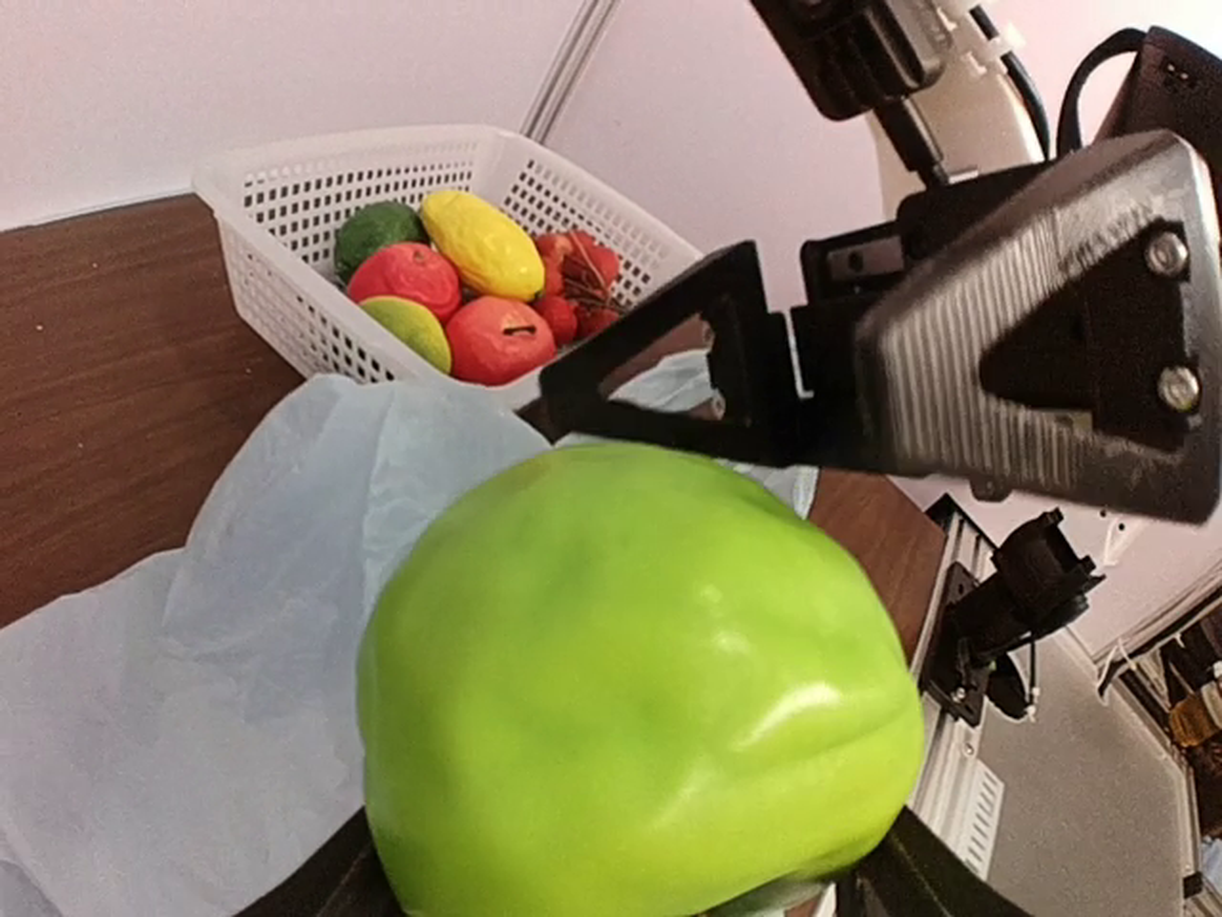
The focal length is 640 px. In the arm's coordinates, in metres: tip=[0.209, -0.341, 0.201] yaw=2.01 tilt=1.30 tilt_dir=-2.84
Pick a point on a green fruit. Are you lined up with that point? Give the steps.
Green fruit: at (638, 705)
Where the gripper would land if lowered vertically: (634, 811)
Offset right in the image ≈ -0.024 m
Offset up in the image ≈ -0.009 m (as if seen from straight overhead; perspective puts the point's pixel above the landing spot)
Image right, in the arm's axes = (cos(yaw), sin(yaw)) = (cos(2.01), sin(2.01)) = (-0.425, 0.905)
Image up, in the arm's axes = (-sin(yaw), cos(yaw)) = (-0.905, -0.425)
Move = offset right × image right + offset up × image up = -0.024 × (-0.425, 0.905) + (-0.009) × (-0.905, -0.425) = (0.018, -0.018) m
Target = tip + move = (0.209, -0.341) + (0.018, -0.018) = (0.227, -0.359) m
Distance to move = √(0.018² + (-0.018)²) = 0.025 m
Lined up (within 0.02 m)? 0.025 ≥ 0.02, so no
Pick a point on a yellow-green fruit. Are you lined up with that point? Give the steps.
Yellow-green fruit: at (499, 262)
Where the gripper would land if lowered vertically: (634, 811)
Offset right in the image ≈ -0.053 m
Offset up in the image ≈ 0.356 m
Image right, in the arm's axes = (cos(yaw), sin(yaw)) = (cos(2.01), sin(2.01)) = (-0.425, 0.905)
Image up, in the arm's axes = (-sin(yaw), cos(yaw)) = (-0.905, -0.425)
Move = offset right × image right + offset up × image up = -0.053 × (-0.425, 0.905) + 0.356 × (-0.905, -0.425) = (-0.300, -0.199) m
Target = tip + move = (0.209, -0.341) + (-0.300, -0.199) = (-0.091, -0.540) m
Distance to move = √((-0.300)² + (-0.199)²) = 0.360 m
Lined up (within 0.02 m)? 0.360 ≥ 0.02, so no
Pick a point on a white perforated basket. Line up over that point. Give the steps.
White perforated basket: at (281, 199)
Where the gripper would land if lowered vertically: (634, 811)
Offset right in the image ≈ -0.213 m
Offset up in the image ≈ 0.361 m
Image right, in the arm's axes = (cos(yaw), sin(yaw)) = (cos(2.01), sin(2.01)) = (-0.425, 0.905)
Image up, in the arm's axes = (-sin(yaw), cos(yaw)) = (-0.905, -0.425)
Move = offset right × image right + offset up × image up = -0.213 × (-0.425, 0.905) + 0.361 × (-0.905, -0.425) = (-0.236, -0.346) m
Target = tip + move = (0.209, -0.341) + (-0.236, -0.346) = (-0.027, -0.687) m
Distance to move = √((-0.236)² + (-0.346)²) = 0.419 m
Lined up to begin with (within 0.02 m)? 0.419 ≥ 0.02, so no
